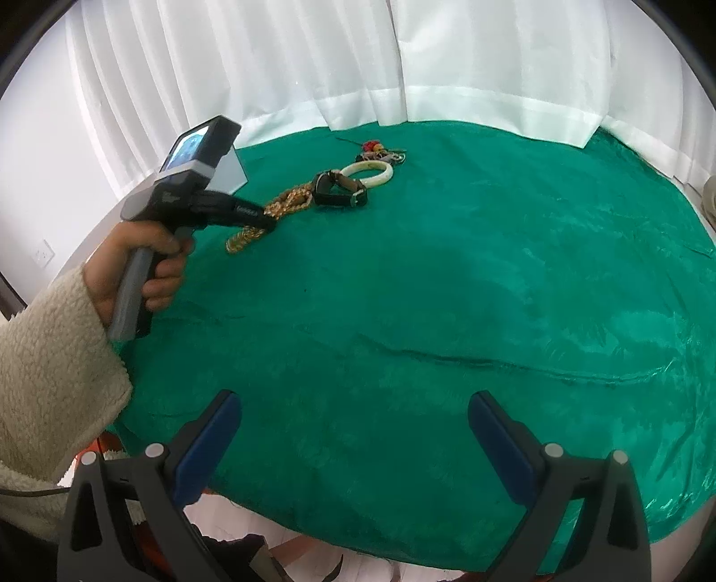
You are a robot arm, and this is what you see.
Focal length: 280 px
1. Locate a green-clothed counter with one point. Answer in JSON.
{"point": [448, 291]}
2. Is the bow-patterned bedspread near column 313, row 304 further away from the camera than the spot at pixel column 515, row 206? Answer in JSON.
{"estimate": null}
